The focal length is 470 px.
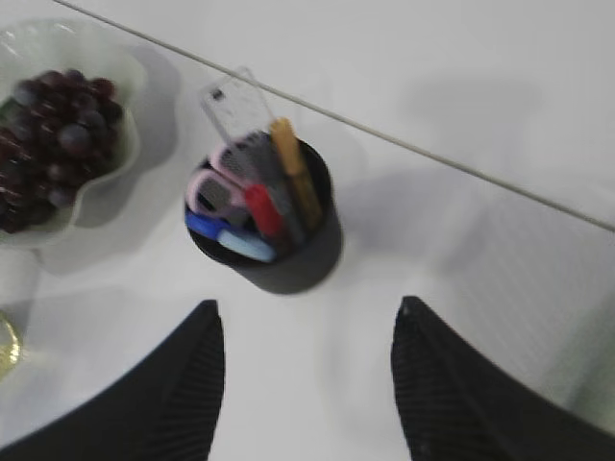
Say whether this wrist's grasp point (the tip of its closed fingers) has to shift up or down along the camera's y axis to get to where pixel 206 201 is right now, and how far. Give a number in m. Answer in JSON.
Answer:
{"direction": "up", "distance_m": 0.032}

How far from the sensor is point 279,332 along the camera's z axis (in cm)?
33.3

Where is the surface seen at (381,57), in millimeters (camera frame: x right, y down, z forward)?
(60, -131, 399)

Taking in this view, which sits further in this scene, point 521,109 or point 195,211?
point 521,109

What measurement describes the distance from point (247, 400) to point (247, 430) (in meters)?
0.018

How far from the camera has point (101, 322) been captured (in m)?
0.358

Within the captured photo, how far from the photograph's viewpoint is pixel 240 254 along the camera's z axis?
0.252m

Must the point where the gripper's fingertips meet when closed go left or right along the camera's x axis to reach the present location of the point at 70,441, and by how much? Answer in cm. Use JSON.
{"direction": "left", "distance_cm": 3.1}

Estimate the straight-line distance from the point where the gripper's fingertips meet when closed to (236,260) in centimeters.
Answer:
13.4

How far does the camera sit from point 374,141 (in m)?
0.372

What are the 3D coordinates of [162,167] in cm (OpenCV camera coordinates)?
(-12.3, -3.8, 39.7)

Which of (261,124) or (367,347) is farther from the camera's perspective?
(261,124)

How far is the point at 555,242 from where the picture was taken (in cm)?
32.2

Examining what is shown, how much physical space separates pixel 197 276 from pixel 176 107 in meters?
0.157

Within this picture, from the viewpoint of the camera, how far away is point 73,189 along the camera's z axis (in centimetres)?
34.6

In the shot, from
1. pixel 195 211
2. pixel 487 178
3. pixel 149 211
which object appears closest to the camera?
pixel 195 211

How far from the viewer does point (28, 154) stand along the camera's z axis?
32.9 centimetres

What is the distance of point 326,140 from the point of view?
38.0 centimetres

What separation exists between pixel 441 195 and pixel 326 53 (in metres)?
0.163

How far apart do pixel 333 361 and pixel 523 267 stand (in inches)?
5.63

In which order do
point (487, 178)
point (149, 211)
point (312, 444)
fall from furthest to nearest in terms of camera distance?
1. point (149, 211)
2. point (487, 178)
3. point (312, 444)

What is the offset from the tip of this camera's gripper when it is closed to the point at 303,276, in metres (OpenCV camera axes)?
(-0.003, 0.015, 0.176)

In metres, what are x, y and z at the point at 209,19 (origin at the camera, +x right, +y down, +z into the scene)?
(-0.094, -0.182, 0.448)

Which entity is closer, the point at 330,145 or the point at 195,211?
the point at 195,211

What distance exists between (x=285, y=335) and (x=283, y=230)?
0.360ft

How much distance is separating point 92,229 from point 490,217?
12.18 inches

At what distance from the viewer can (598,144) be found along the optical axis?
0.339m
